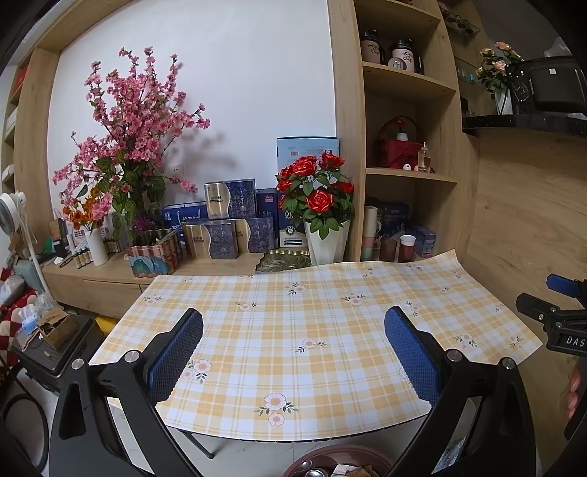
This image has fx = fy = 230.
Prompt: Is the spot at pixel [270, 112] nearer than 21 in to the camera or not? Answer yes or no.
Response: No.

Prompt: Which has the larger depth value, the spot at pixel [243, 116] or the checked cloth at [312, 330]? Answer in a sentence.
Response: Depth comparison of the spot at pixel [243, 116] and the checked cloth at [312, 330]: the farther is the spot at pixel [243, 116].

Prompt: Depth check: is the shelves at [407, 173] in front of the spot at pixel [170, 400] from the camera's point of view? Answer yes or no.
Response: No.

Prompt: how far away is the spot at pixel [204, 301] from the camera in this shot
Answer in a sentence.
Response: Relative to the camera, the spot at pixel [204, 301] sits at a depth of 24.5 in.

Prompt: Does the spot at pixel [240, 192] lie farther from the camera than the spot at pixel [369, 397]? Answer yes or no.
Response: Yes.

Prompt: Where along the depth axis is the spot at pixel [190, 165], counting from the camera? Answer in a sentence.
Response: The camera sees the spot at pixel [190, 165] at a depth of 39.9 in.

